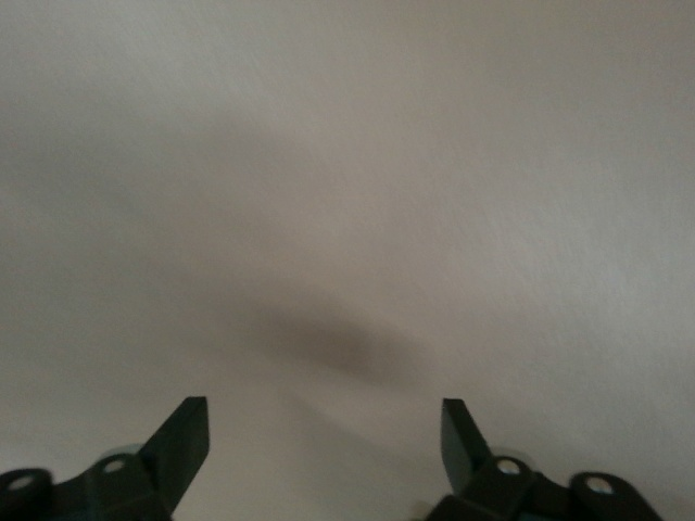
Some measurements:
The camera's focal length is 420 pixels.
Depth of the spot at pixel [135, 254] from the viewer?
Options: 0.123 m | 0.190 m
0.190 m
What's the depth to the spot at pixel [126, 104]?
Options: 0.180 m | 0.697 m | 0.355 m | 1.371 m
0.180 m
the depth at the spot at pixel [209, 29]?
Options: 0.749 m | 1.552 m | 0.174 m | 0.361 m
0.174 m
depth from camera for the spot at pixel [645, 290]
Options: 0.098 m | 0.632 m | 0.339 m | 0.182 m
0.182 m
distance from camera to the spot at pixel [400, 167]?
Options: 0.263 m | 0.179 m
0.179 m
